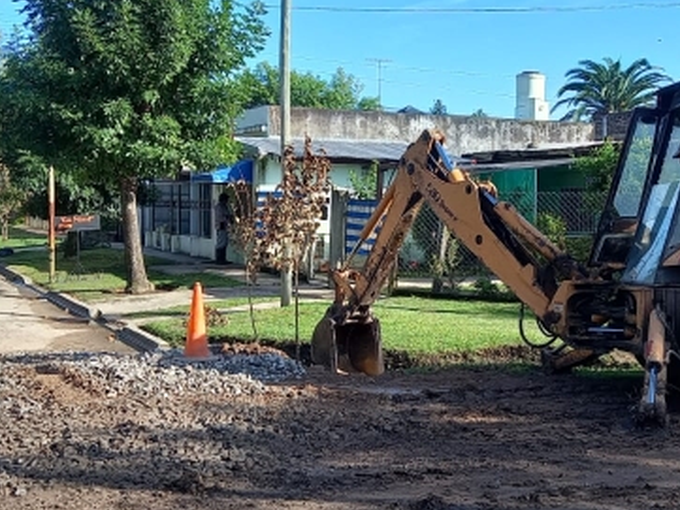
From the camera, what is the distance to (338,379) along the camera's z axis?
375 inches

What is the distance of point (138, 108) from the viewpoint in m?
18.5

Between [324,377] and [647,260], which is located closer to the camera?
[647,260]

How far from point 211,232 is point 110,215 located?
221 inches

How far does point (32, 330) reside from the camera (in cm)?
1536

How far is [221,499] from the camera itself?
5.71 metres

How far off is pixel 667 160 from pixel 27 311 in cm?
1257

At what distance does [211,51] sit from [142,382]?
34.4 ft

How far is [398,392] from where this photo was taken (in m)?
8.79

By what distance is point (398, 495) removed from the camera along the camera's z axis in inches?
226

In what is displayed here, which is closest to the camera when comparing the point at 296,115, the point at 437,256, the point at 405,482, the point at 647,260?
the point at 405,482

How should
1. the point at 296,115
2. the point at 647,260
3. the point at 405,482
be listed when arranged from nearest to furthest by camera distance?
the point at 405,482 < the point at 647,260 < the point at 296,115

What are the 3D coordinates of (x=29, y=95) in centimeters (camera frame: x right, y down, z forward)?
(-512, -267, 1775)

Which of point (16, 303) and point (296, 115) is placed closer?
point (16, 303)

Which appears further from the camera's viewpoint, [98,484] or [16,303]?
[16,303]

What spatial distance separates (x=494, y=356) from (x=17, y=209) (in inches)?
1115

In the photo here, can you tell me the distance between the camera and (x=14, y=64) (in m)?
18.5

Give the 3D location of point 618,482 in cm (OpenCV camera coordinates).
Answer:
(163, 133, 591)

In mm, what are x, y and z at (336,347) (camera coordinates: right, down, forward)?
(-26, 880, 9918)

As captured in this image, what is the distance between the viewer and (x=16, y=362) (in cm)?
1082

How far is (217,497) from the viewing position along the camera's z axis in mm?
5754

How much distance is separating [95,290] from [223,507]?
49.9 ft

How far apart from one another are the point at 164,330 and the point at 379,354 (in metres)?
4.83
